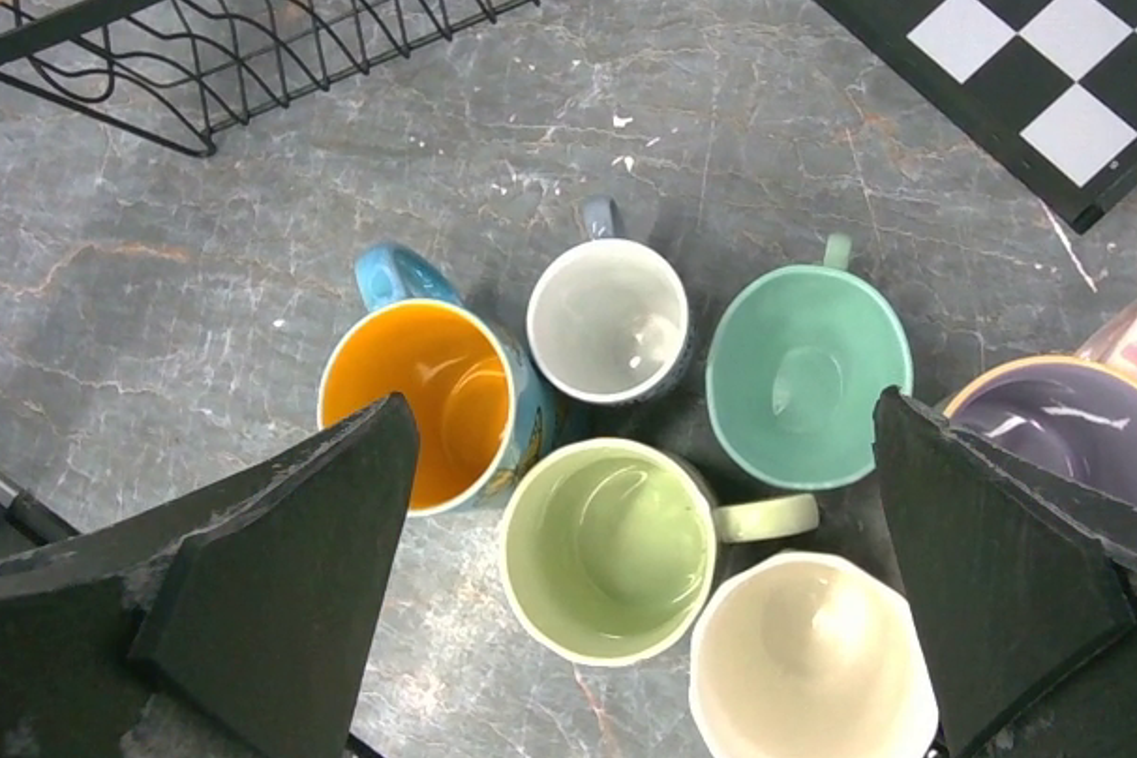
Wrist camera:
After swapping the positions of the white cup near column 606, row 304 and the green cup near column 811, row 346 in an editor, which side of the white cup near column 606, row 304 is the green cup near column 811, row 346 on, left or right?
left

Suppose a straight sweep across the picture passes the green cup near column 811, row 346 and then the white cup near column 606, row 304. Does it end on the right or left side?
left

